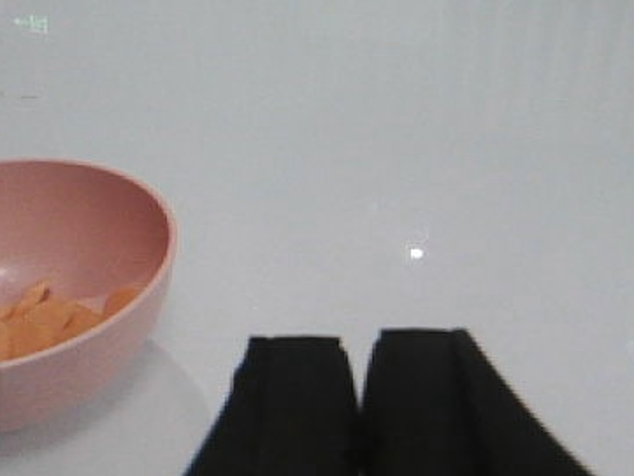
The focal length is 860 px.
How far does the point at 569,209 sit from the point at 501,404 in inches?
15.35

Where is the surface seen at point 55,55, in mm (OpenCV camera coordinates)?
(-193, -135, 637)

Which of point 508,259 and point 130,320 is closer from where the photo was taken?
point 130,320

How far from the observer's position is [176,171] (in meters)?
0.50

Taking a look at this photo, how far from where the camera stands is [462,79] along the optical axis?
602 millimetres

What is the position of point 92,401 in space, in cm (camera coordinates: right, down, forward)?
(-8.7, 6.3, 34.7)

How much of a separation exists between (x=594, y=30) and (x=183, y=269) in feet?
1.43

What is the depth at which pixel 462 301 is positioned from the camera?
402mm

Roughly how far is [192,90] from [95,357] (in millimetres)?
318

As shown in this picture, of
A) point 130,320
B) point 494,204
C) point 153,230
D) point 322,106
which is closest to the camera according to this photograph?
point 130,320

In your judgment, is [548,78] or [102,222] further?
[548,78]

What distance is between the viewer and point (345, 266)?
42.4cm

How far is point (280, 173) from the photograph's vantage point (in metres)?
0.50

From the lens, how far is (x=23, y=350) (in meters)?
0.34

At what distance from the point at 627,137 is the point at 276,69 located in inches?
9.77

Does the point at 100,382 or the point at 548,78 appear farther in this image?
the point at 548,78

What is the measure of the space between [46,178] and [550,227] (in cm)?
25.3

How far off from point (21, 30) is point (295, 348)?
0.63m

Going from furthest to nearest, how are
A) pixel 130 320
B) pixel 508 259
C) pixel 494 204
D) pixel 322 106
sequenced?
pixel 322 106 → pixel 494 204 → pixel 508 259 → pixel 130 320

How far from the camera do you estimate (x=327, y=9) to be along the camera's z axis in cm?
71.8

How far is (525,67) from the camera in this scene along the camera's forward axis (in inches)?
24.44

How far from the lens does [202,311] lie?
39.3 centimetres

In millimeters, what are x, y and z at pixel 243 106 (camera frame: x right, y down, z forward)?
(-49, -87, 567)
